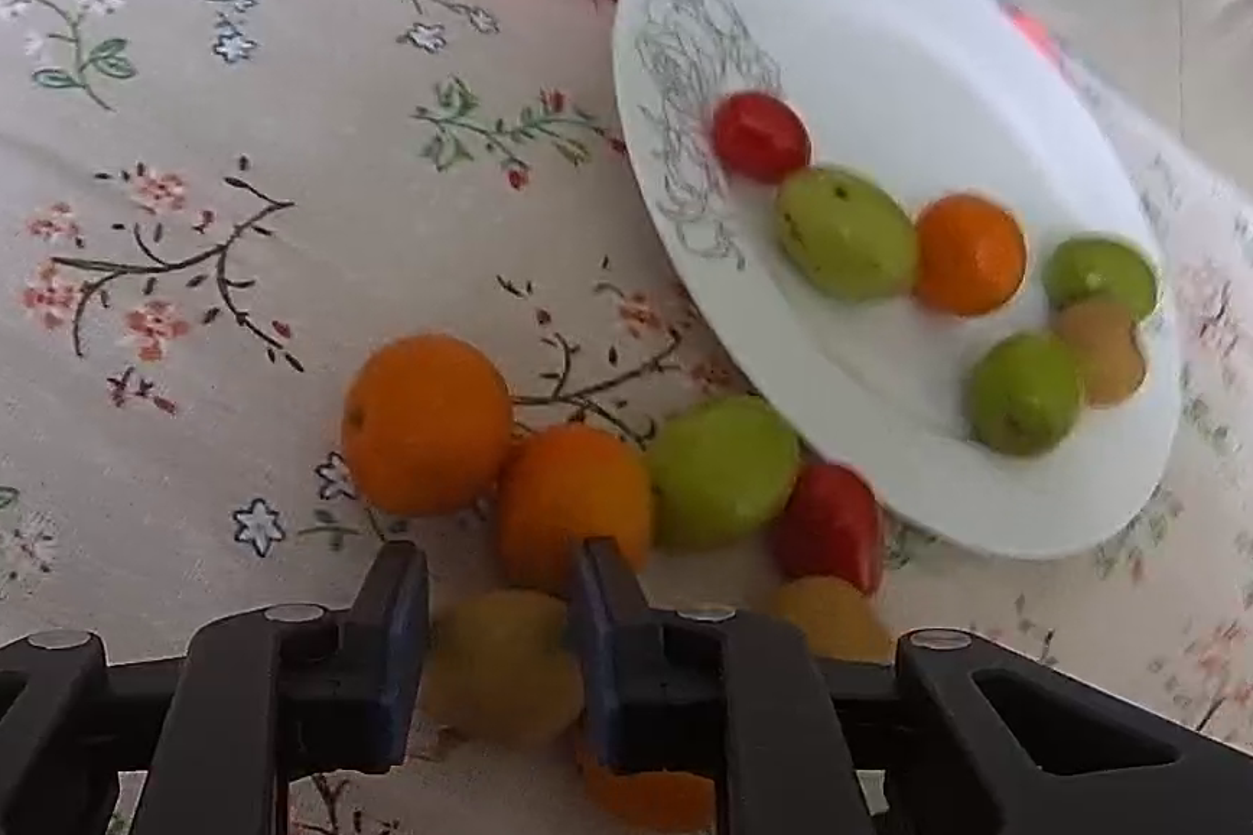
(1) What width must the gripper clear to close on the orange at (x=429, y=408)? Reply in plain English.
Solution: Somewhere near 0.028 meters.
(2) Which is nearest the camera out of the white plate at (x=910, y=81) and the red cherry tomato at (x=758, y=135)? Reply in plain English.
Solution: The red cherry tomato is in front.
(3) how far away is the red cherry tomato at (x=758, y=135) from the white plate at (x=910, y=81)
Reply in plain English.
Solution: Around 0.094 meters, point to point.
